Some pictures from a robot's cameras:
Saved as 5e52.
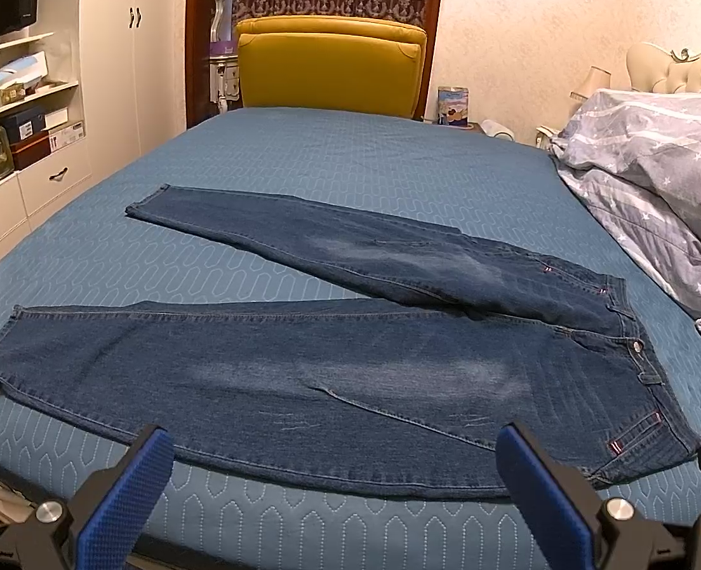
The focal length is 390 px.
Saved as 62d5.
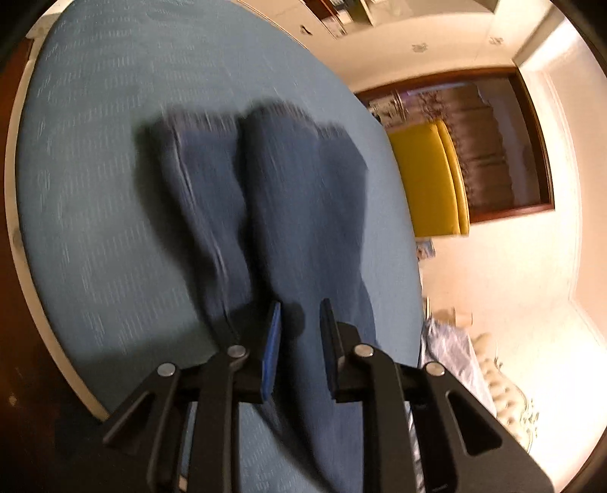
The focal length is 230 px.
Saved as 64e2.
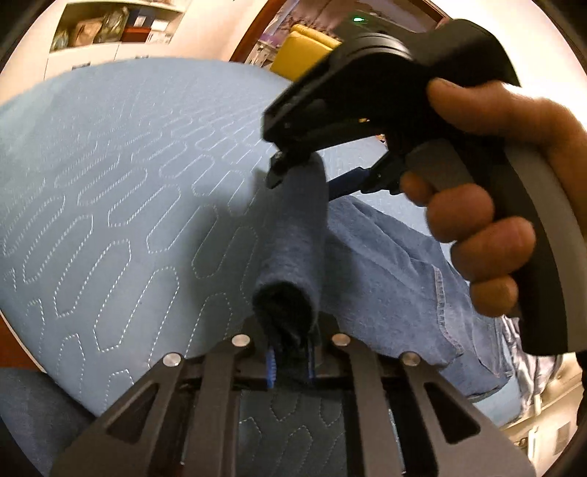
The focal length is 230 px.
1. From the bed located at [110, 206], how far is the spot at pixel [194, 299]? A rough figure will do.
10 cm
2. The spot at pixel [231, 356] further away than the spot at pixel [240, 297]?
no
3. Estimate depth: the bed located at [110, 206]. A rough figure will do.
13 cm
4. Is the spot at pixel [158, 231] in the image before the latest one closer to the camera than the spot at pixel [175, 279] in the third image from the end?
yes
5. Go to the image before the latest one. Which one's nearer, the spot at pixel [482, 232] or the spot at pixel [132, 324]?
the spot at pixel [132, 324]
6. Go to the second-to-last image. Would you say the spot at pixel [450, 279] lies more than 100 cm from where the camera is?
yes
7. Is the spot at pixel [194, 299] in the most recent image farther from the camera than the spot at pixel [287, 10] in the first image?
no
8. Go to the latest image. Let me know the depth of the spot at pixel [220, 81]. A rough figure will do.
47 cm
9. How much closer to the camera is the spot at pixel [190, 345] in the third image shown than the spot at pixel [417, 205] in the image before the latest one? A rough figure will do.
141 cm
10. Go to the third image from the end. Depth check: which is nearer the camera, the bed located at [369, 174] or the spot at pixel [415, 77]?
the bed located at [369, 174]
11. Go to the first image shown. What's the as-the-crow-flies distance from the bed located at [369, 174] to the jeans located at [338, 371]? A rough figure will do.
63 cm
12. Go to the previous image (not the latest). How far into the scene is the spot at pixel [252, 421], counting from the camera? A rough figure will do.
12 cm
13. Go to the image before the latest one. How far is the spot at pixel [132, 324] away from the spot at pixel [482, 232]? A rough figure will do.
264 cm
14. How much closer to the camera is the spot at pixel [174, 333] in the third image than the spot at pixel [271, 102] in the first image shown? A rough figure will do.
157 cm
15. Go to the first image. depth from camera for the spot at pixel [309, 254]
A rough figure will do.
55 cm
